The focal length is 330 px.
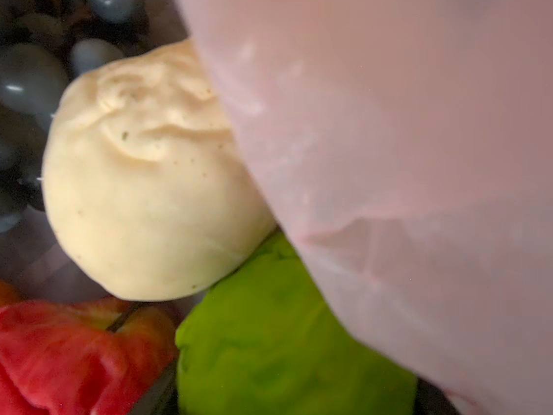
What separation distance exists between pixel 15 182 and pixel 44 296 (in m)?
0.063

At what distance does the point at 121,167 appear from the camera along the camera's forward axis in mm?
75

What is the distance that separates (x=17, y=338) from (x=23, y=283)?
0.199 ft

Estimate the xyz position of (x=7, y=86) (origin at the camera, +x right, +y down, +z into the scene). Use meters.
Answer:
(-0.072, -0.031, 0.092)

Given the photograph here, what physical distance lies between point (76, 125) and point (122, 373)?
0.227ft

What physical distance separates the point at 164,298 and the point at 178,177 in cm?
3.2

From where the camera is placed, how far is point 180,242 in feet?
0.258

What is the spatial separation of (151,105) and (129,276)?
0.039m

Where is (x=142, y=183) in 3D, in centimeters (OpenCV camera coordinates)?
(-2.9, -0.5, 7.4)

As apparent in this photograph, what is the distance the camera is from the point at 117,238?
0.260 ft

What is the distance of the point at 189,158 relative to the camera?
74mm

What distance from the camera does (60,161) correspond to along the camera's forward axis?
7.8cm

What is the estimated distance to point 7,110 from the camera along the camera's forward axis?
0.322ft

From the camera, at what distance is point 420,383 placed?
0.086 meters

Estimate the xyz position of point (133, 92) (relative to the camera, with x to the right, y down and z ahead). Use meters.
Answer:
(-0.032, -0.024, 0.075)

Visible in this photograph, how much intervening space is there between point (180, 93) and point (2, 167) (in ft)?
0.225

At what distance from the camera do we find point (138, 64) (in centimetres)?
7.6

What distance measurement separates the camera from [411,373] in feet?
0.264
